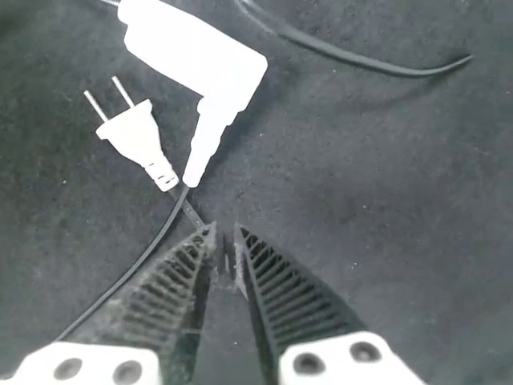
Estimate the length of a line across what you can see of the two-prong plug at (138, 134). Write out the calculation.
True span ≈ 2.2 cm
Opposite edges: (111, 144), (158, 127)
Span in the image = √((158 − 111)² + (144 − 127)²) = 50 px
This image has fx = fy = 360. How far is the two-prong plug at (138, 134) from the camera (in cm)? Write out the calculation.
Depth = focal length × true span ÷ span in the image = 360 × 2.2 ÷ 50 = 15.8 cm
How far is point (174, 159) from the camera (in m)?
0.165
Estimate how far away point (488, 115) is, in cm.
17.1
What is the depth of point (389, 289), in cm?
19.9
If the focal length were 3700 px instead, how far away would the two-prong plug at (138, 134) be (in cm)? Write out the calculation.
Depth = focal length × true span ÷ span in the image = 3700 × 2.2 ÷ 50 = 162.8 cm
